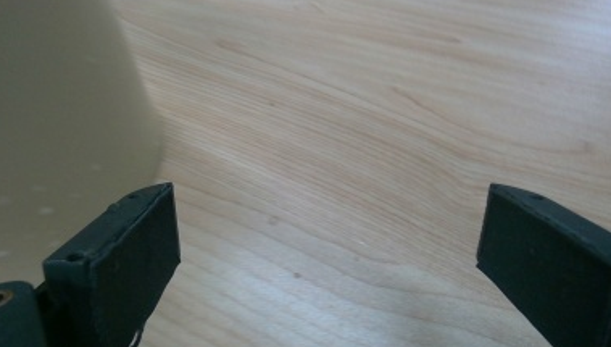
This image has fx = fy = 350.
How much distance separates the camera from the metal bowl @ (44, 120)?
=> 10.6 centimeters
is the spot at (336, 4) more distant from the lens than the spot at (524, 291)
=> Yep
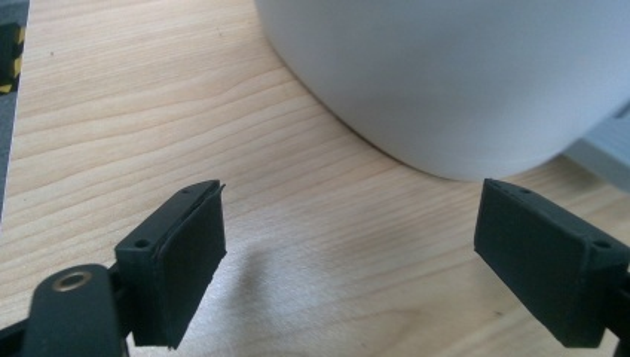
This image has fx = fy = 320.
How much distance separates the camera from the white bin @ (461, 82)?
=> 9.7 centimeters
is the spot at (235, 232) more distant from the lens than the spot at (88, 23)
=> Nope
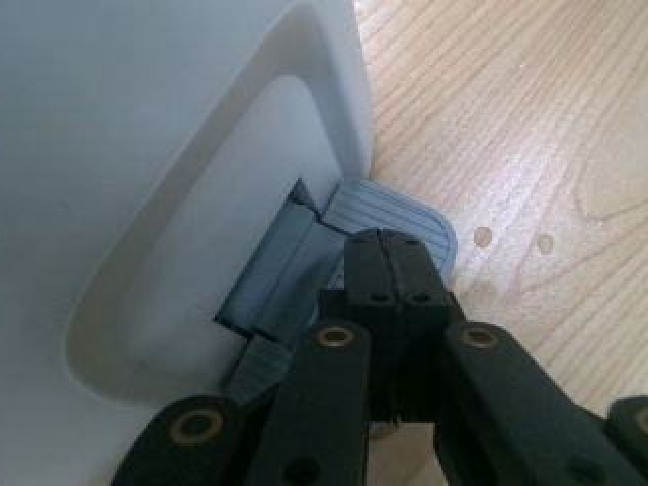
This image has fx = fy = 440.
How much distance separates the camera from the grey pedal @ (393, 207)?
=> 12.3 centimeters
is the spot at (458, 124) more distant from the lens than the spot at (337, 138)
=> Yep
